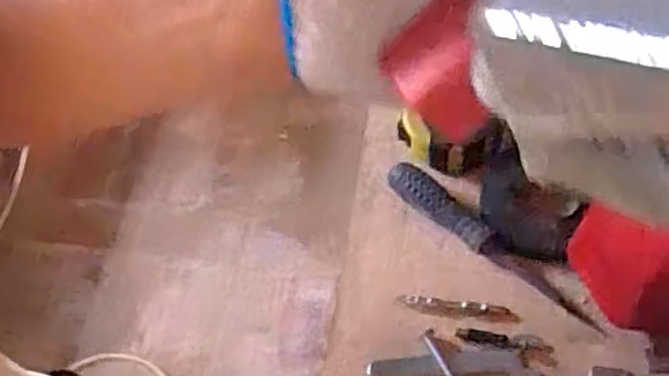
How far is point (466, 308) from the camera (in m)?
0.415
